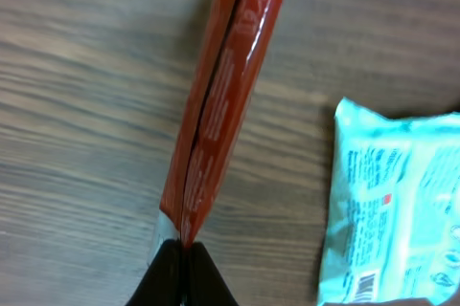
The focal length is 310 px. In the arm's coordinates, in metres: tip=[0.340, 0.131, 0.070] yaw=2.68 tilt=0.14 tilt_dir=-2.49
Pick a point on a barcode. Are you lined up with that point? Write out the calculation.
Barcode: at (365, 284)
Going straight down, the gripper lands at: (178, 165)
Gap right in the image: about 0.098 m
Gap up in the image: about -0.058 m
Image right, in the arm's axes = (cos(yaw), sin(yaw)) = (cos(2.68), sin(2.68)) = (-0.895, 0.445)
Image up, in the arm's axes = (-sin(yaw), cos(yaw)) = (-0.445, -0.895)
Move = gap right * image right + gap up * image up = 0.098 * (-0.895, 0.445) + (-0.058) * (-0.445, -0.895) = (-0.062, 0.096) m
Target = tip + move = (0.340, 0.131) + (-0.062, 0.096) = (0.278, 0.227) m
Distance to move = sqrt((-0.062)^2 + 0.096^2) = 0.114 m
Lined up (within 0.02 m)? 0.114 >= 0.02, so no
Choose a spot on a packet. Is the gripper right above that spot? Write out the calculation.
Packet: at (414, 184)
Going straight down, the gripper lands at: (178, 165)
Gap right in the image: about 0.112 m
Gap up in the image: about 0.000 m
Image right, in the arm's axes = (cos(yaw), sin(yaw)) = (cos(2.68), sin(2.68)) = (-0.895, 0.445)
Image up, in the arm's axes = (-sin(yaw), cos(yaw)) = (-0.445, -0.895)
Move = gap right * image right + gap up * image up = 0.112 * (-0.895, 0.445) + 0.000 * (-0.445, -0.895) = (-0.100, 0.050) m
Target = tip + move = (0.340, 0.131) + (-0.100, 0.050) = (0.240, 0.181) m
Distance to move = sqrt((-0.100)^2 + 0.050^2) = 0.112 m
Lined up (within 0.02 m)? 0.112 >= 0.02, so no
